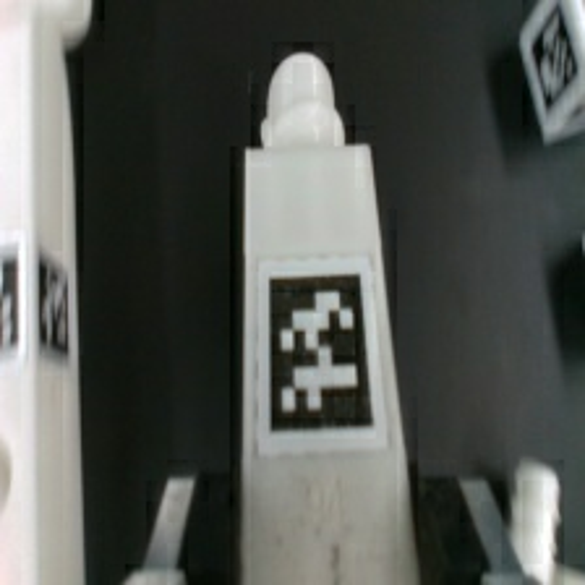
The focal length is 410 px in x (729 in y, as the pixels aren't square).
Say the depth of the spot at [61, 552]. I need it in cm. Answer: Looks like 13.4 cm.
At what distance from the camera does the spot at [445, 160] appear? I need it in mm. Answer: 179 mm, roughly.
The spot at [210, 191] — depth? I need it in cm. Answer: Around 17.2 cm.
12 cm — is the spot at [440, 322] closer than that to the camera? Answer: No
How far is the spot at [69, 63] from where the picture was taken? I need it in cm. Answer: Around 17.8 cm.
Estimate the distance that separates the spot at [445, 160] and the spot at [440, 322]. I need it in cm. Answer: It's about 4.1 cm.
